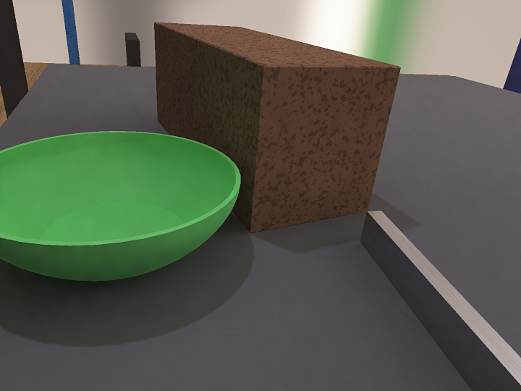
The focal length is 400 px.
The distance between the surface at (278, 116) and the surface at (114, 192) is 4.6 inches.
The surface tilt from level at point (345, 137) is 90°.
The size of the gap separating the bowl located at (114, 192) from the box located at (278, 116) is 0.2 inches.
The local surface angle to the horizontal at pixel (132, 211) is 0°.
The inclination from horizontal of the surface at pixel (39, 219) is 38°.
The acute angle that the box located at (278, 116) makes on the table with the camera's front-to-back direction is 28°.
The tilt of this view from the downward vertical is 64°.
